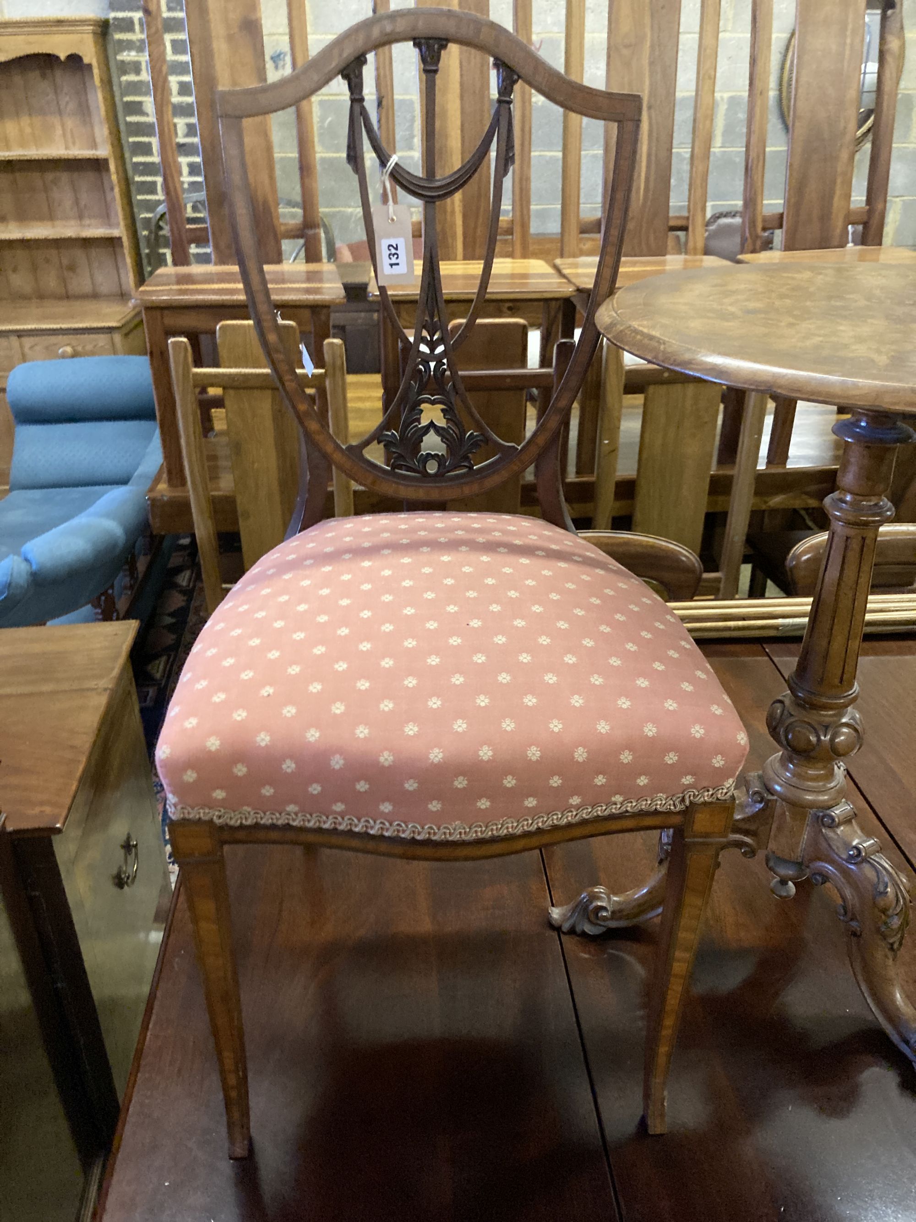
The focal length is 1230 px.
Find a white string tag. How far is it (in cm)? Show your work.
Pixel: (392, 236)
Opposite edges: (391, 158), (396, 284)
Span in the image = √((396 - 391)² + (284 - 158)²) = 126 px
Actual span ≈ 12.0 cm
Depth = focal length · actual span / span in the image = 1230 · 12.0 / 126 = 117.1 cm
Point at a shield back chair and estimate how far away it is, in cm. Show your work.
Pixel: (440, 607)
Opposite edges: (414, 17), (654, 1129)
Span in the image = √((654 - 414)² + (1129 - 17)²) = 1138 px
Actual span ≈ 87.3 cm
Depth = focal length · actual span / span in the image = 1230 · 87.3 / 1138 = 94.4 cm
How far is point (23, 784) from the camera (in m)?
1.159
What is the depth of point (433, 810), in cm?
89.3
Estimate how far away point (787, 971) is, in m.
1.212
